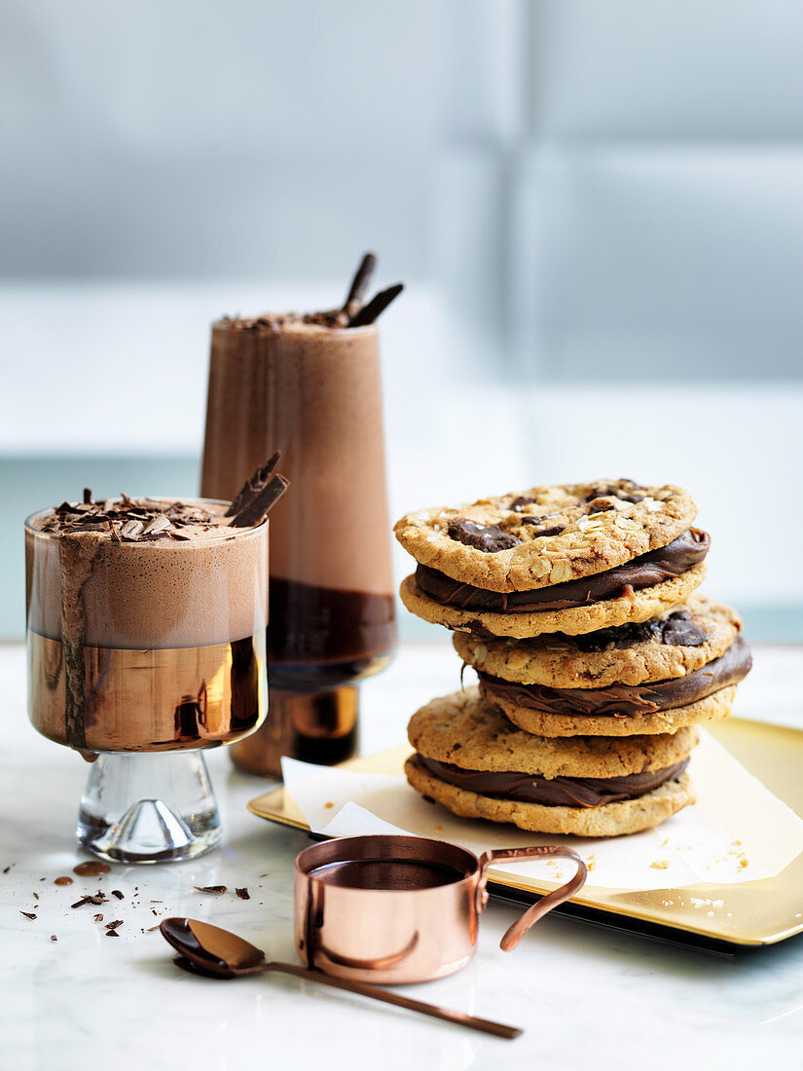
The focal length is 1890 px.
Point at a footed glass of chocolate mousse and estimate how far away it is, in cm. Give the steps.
Location: (317, 515)
Edges: (304, 318), (325, 763)
Size in pixels = sqrt((325 - 304)^2 + (763 - 318)^2) = 445 px
True size ≈ 16.1 cm
Distance = focal length * true size / size in pixels = 1890 * 16.1 / 445 = 68.4 cm
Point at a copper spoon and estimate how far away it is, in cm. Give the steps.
Location: (253, 960)
Edges: (163, 934), (520, 1034)
Size in pixels = sqrt((520 - 163)^2 + (1034 - 934)^2) = 371 px
True size ≈ 10.7 cm
Distance = focal length * true size / size in pixels = 1890 * 10.7 / 371 = 54.5 cm
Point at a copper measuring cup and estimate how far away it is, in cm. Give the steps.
Location: (403, 905)
Edges: (296, 916), (582, 884)
Size in pixels = sqrt((582 - 296)^2 + (916 - 884)^2) = 288 px
True size ≈ 8.1 cm
Distance = focal length * true size / size in pixels = 1890 * 8.1 / 288 = 53.2 cm
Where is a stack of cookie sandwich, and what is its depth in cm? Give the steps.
Location: (568, 656)
Edges: (565, 830), (575, 486)
Size in pixels = sqrt((575 - 565)^2 + (830 - 486)^2) = 344 px
True size ≈ 11.0 cm
Distance = focal length * true size / size in pixels = 1890 * 11.0 / 344 = 60.4 cm
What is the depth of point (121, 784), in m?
0.625
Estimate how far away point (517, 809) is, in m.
0.606
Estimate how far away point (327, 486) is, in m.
0.682
